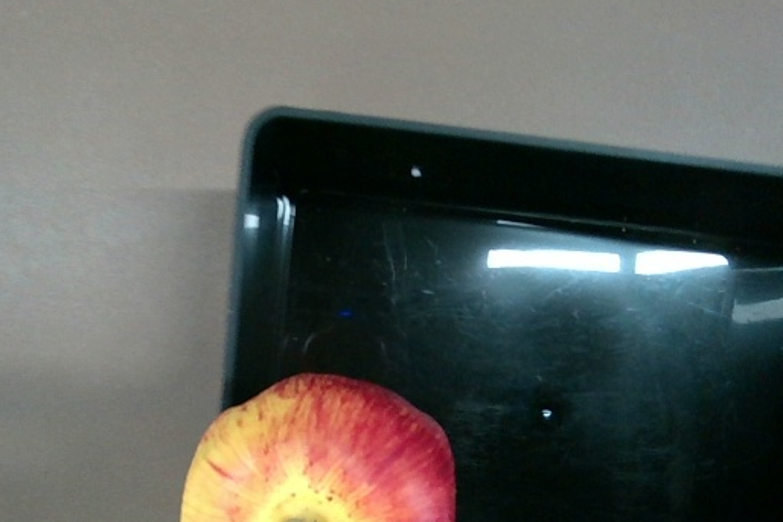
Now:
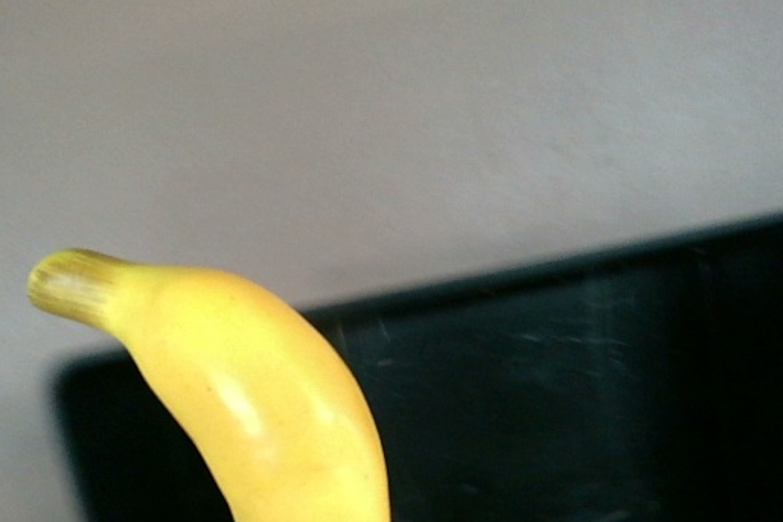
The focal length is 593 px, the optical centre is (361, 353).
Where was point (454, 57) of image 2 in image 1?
[663, 4]
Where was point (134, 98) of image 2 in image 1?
out of view
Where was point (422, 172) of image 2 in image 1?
[600, 101]
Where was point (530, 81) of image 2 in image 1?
[725, 49]
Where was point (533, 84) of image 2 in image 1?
[727, 53]
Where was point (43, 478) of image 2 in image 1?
[148, 274]
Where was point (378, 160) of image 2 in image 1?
[563, 77]
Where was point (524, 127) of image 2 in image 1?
[706, 90]
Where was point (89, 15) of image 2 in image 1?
out of view
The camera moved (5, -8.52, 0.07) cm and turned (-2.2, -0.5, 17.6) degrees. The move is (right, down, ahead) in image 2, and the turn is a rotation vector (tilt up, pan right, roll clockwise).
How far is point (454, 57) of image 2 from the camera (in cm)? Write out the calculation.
In image 1: (663, 4)
Lens distortion: small
Corrected for the turn = (663, 4) rotated by (2.2, 0.5, -17.6) degrees = (551, -107)
Shift in y = -107 − 57 = -164 px
Pixels from centre = -107 − 353 = -460 px
Depth = (focal length × move down − pixels from centre × move ahead) / shift = (593 × (-8.52) − (-460) × 0.07) / (-164) = (-5052.36 − (-32.2)) / (-164) = -5020.16 / (-164) = 30.6 cm
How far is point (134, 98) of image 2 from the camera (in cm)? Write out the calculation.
In image 1: out of view, so can't triangulate
Estimated depth ≈ 29.6 cm
